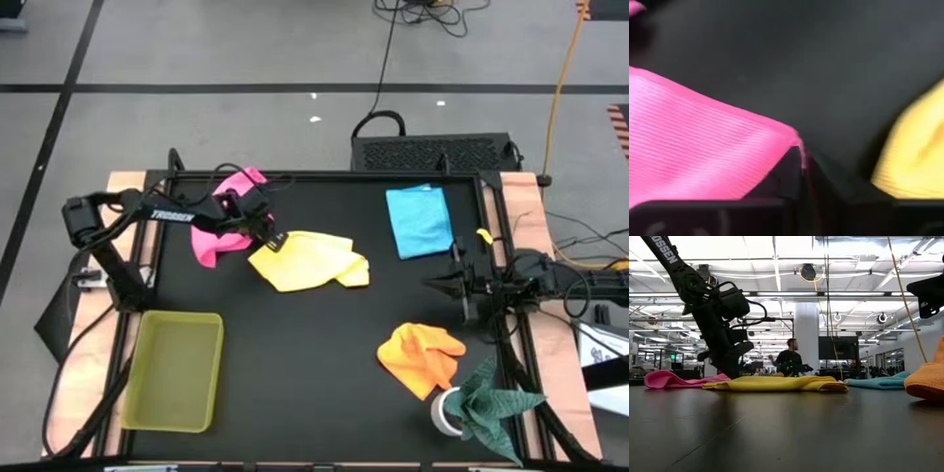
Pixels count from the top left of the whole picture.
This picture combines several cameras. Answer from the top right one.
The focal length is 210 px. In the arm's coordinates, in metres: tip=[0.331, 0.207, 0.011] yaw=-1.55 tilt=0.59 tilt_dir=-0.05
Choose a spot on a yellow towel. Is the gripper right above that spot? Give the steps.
Yellow towel: at (940, 145)
Spot straight below the gripper: (801, 158)
Gap right in the picture ≈ 0.064 m
Gap up in the picture ≈ 0.005 m
Picture right, in the arm's axes = (cos(yaw), sin(yaw)) = (cos(-1.55), sin(-1.55)) = (0.021, -1.000)
Picture up, in the arm's axes = (-sin(yaw), cos(yaw)) = (1.000, 0.021)
Move = gap right * picture right + gap up * picture up = 0.064 * (0.021, -1.000) + 0.005 * (1.000, 0.021) = (0.006, -0.064) m
Goal = tip + move = (0.331, 0.207) + (0.006, -0.064) = (0.337, 0.143) m
Length of the move = sqrt(0.006^2 + (-0.064)^2) = 0.064 m
Lined up (within 0.02 m)? 0.064 >= 0.02, so no
